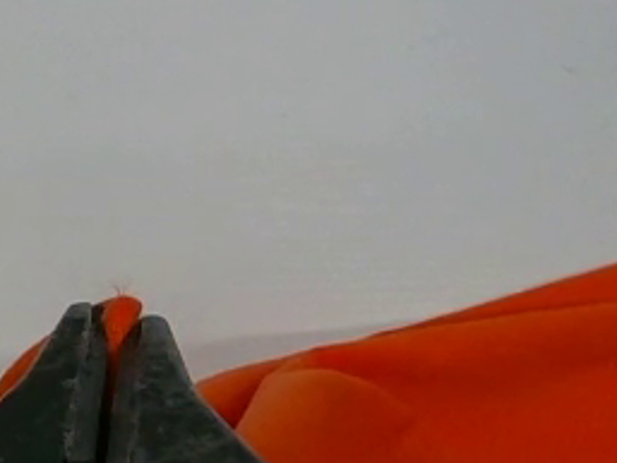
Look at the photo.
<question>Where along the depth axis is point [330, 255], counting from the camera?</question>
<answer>approximately 40.6cm</answer>
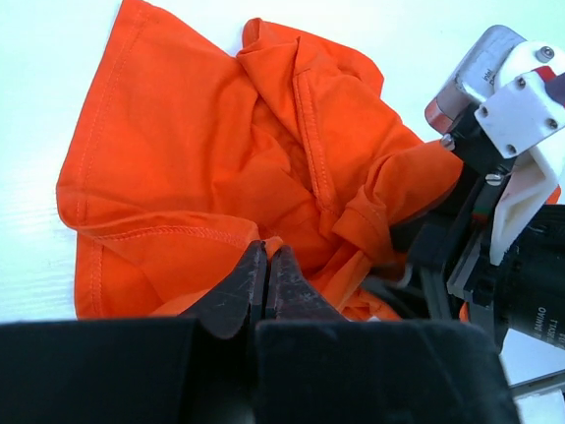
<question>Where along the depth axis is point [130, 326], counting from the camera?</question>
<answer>approximately 3.5cm</answer>
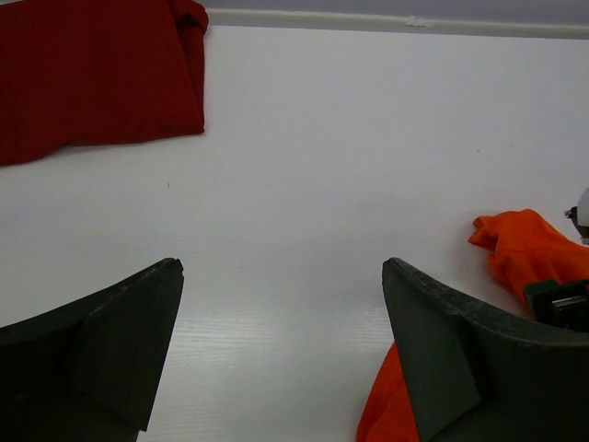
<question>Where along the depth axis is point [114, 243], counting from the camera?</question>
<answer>approximately 36.3cm</answer>
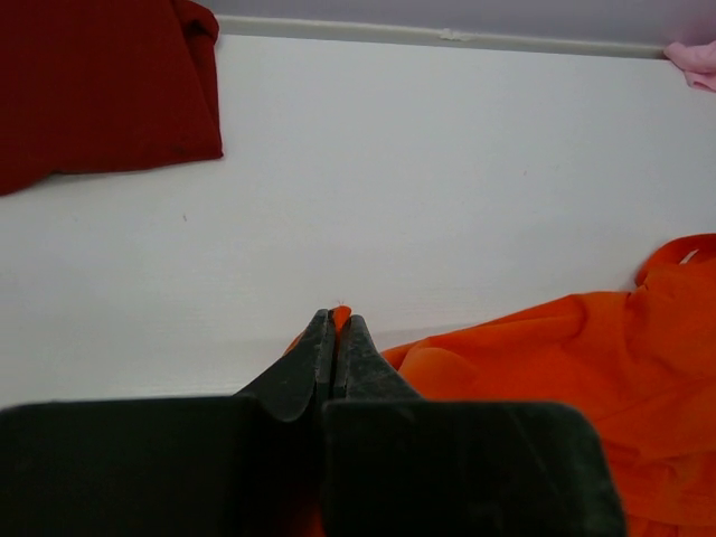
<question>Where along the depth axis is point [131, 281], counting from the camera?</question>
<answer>approximately 37.5cm</answer>
